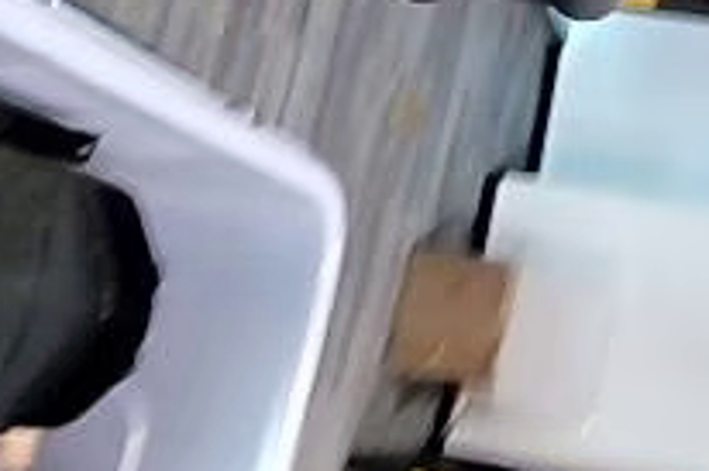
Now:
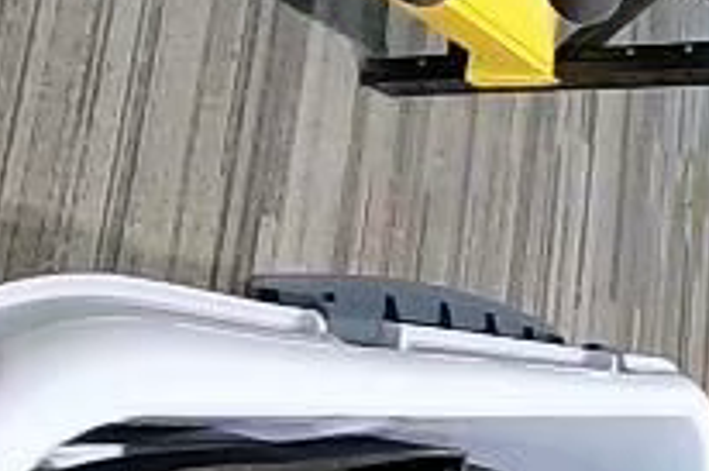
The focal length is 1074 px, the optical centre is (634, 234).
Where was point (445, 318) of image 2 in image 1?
[94, 18]
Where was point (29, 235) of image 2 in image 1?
out of view
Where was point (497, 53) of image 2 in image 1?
out of view
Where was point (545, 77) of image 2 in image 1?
out of view
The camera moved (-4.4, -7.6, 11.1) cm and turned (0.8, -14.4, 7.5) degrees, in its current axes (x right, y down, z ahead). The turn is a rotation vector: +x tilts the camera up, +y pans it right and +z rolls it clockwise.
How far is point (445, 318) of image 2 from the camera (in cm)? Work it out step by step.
In image 1: (94, 18)
Lens distortion: small
Corrected for the turn = (94, 18) rotated by (-0.8, 14.4, -7.5) degrees = (380, 101)
Shift in y = 101 - 318 = -217 px
Pixels from centre = 101 - 234 = -133 px
Depth = (focal length * move down - pixels from centre * move ahead) / shift = (1074 * (-7.6) - (-133) * 11.1) / (-217) = (-8162.4 - (-1476.3)) / (-217) = -6686.1 / (-217) = 30.8 cm
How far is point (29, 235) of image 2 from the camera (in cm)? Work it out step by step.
In image 1: out of view, so can't triangulate
Depth: about 60.2 cm
